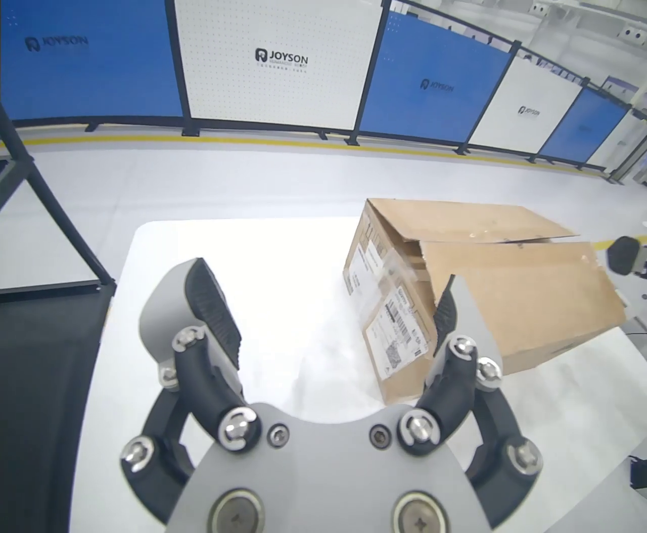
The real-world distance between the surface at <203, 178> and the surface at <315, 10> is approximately 56 in.
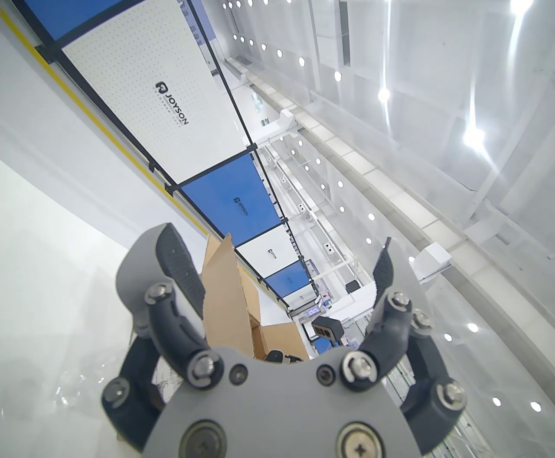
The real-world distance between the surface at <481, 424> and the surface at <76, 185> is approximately 476 in.
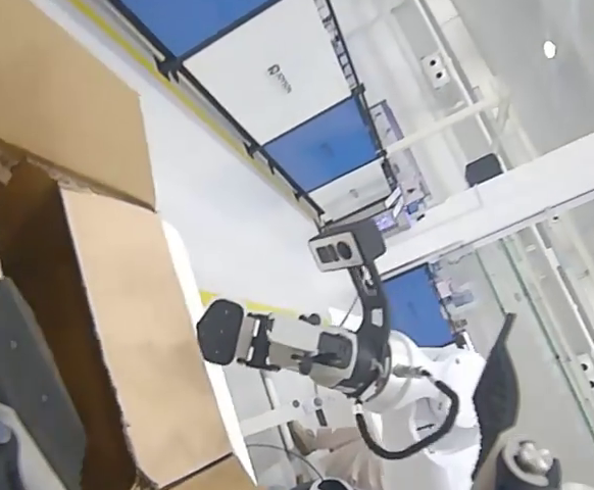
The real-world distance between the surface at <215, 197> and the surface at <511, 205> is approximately 165 in.
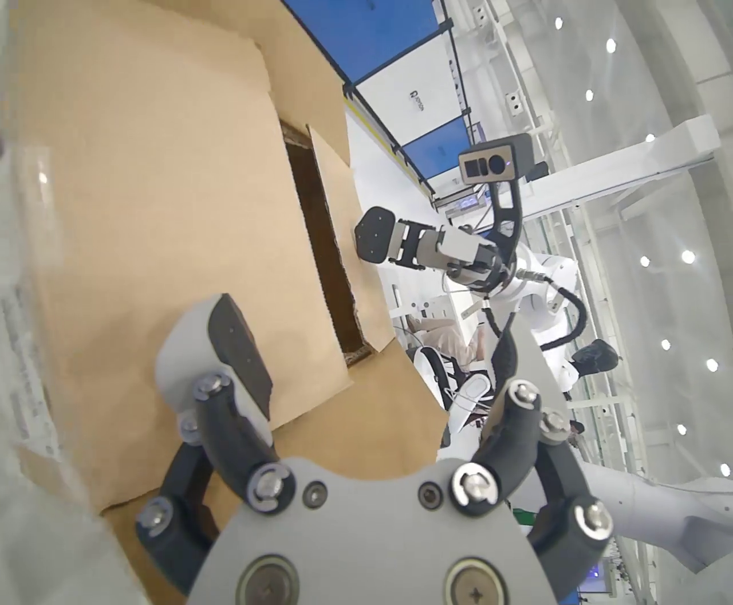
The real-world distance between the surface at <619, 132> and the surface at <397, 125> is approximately 245 in.
